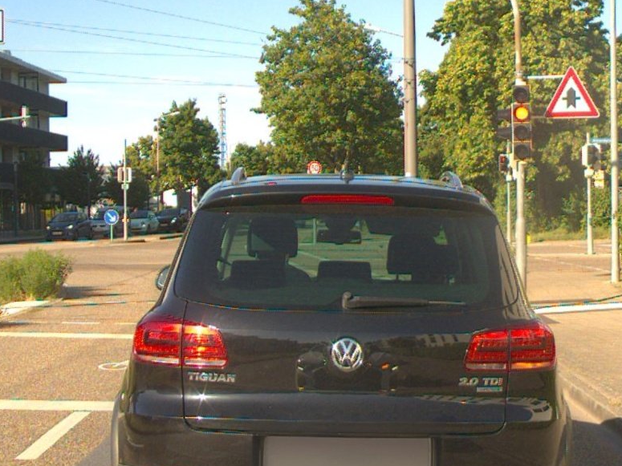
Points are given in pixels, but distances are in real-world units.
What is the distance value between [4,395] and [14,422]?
146 cm

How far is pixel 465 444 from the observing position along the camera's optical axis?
15.4 ft

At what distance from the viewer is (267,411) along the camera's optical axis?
4.78 m

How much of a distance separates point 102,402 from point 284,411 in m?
6.12

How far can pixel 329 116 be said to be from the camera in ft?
221

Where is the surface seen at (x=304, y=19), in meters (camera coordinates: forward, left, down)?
(69.85, 0.35, -10.98)

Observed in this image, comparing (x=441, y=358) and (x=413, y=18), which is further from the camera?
(x=413, y=18)

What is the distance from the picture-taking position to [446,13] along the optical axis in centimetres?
5036

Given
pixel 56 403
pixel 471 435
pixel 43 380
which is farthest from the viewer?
pixel 43 380

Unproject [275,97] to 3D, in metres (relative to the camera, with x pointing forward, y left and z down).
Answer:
(69.64, 1.89, -6.96)

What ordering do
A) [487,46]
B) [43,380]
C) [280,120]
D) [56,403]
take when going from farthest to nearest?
[280,120], [487,46], [43,380], [56,403]

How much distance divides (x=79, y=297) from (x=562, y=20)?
31347 millimetres

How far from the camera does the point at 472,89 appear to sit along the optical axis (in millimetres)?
48777

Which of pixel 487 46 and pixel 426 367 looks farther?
pixel 487 46

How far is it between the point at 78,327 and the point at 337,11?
54.2 m

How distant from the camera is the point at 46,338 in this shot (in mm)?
15445

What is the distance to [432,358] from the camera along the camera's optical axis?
4636 millimetres

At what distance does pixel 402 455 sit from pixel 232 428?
2.02 ft

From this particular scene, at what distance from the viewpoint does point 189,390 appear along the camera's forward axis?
4.80 metres

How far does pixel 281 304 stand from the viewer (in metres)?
4.76

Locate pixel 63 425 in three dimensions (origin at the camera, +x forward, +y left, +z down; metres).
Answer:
(9.26, 1.75, 1.29)

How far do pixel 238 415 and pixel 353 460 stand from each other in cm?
45
